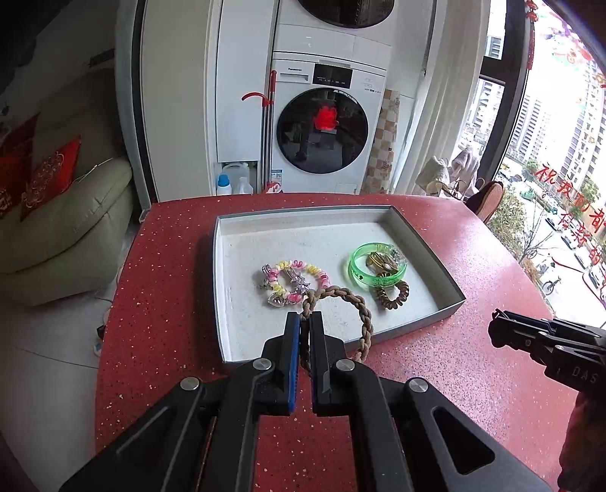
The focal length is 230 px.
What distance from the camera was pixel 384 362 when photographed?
0.735ft

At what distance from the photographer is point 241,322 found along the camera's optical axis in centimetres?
24.0

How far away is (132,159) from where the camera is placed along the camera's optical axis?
0.723 m

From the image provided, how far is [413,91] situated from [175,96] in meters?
1.394

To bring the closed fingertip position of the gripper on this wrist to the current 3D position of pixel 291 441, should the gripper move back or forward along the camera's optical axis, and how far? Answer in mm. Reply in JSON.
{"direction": "forward", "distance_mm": 29}

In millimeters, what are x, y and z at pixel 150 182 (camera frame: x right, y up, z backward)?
(-682, 334, -821)

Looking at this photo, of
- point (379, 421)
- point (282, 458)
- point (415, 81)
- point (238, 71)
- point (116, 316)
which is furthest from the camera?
point (415, 81)

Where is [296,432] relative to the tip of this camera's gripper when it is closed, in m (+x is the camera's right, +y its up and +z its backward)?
(-0.008, -0.120, -0.036)

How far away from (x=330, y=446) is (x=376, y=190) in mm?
1528

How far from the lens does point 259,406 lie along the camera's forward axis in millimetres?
66

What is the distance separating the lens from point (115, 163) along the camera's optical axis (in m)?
0.665

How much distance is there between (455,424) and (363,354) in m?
0.079

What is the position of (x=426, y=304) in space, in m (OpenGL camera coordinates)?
(0.163, -0.062, -0.280)

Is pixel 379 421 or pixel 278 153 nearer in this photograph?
pixel 379 421

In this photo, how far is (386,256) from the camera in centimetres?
31.0

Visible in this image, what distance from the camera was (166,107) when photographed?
2.016ft

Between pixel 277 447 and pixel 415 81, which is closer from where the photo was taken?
pixel 277 447

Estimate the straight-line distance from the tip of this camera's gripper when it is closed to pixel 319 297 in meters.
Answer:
0.018

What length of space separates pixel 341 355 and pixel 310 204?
36.8 cm

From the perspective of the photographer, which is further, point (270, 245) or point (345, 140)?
point (345, 140)

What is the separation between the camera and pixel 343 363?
0.261ft

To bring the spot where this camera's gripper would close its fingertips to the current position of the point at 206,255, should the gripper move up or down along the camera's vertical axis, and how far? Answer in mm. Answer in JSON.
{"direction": "up", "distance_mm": 39}

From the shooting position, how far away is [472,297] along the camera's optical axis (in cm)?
30.0

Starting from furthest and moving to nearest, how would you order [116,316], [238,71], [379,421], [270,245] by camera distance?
1. [238,71]
2. [270,245]
3. [116,316]
4. [379,421]

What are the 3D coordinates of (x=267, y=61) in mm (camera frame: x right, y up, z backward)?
(-181, 928, -798)

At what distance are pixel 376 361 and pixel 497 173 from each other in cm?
130.8

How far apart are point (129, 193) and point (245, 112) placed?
68.7 cm
